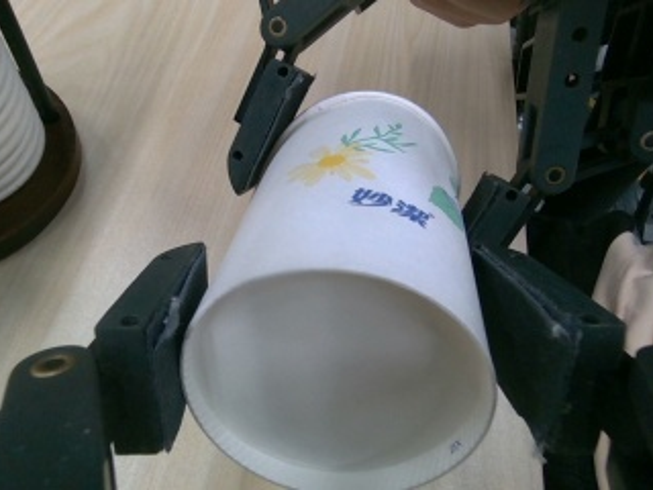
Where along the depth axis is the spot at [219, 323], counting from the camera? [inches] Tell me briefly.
Estimated at 2.9 inches.
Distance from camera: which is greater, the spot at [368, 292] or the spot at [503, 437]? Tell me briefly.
That would be the spot at [503, 437].
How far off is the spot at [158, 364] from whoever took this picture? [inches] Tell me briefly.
2.6 inches, roughly.
